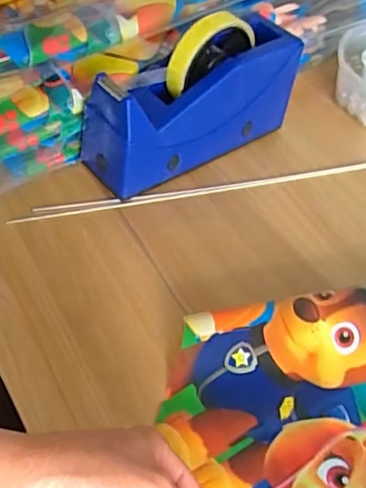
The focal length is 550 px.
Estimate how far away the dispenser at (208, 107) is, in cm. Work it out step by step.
Edges: (79, 152), (301, 58)
Actual size ≈ 21.5 cm
Size in the image = √((301 − 79)² + (152 − 58)²) = 241 px
Depth = focal length × actual size / size in the image = 550 × 21.5 / 241 = 49.1 cm
